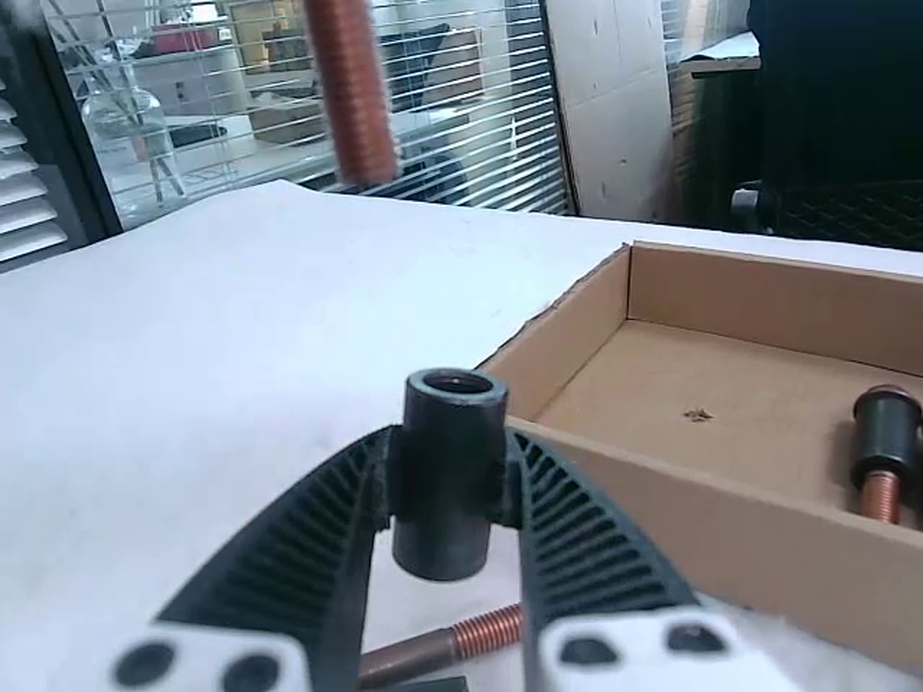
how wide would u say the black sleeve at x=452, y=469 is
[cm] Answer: ~2.4 centimeters
